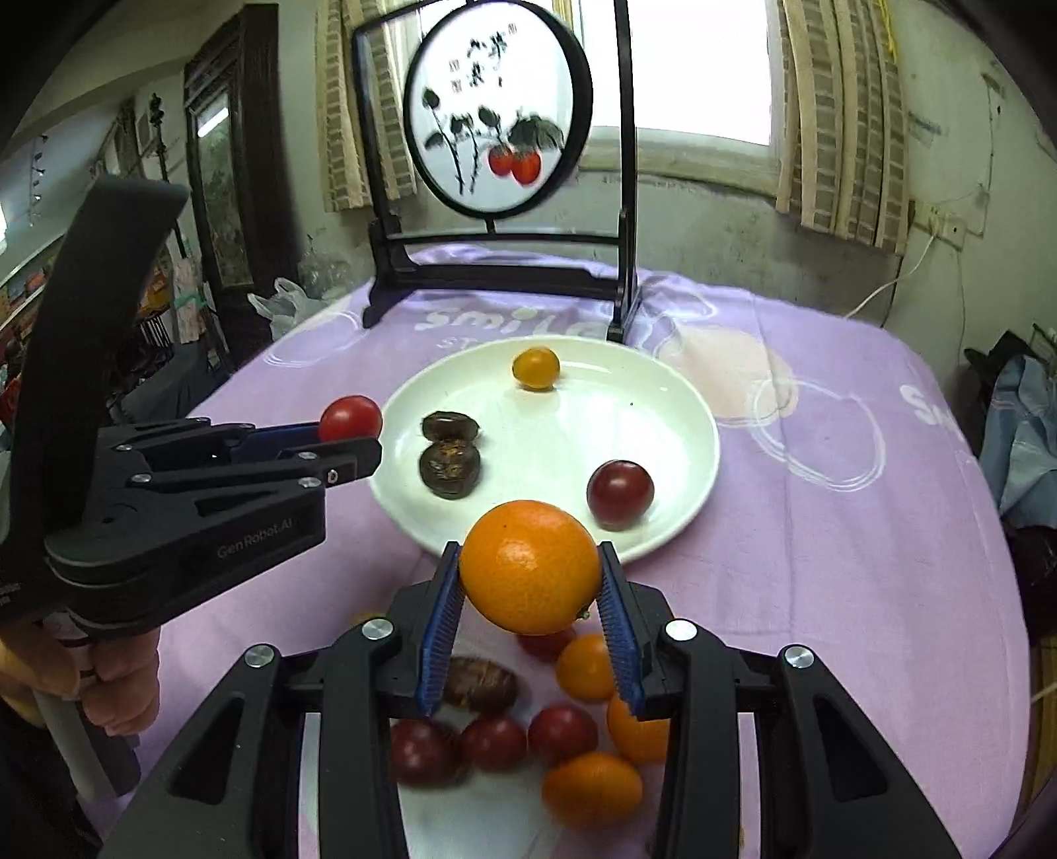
the orange grasp width (millimeters): 37
the orange depth (millimeters): 98
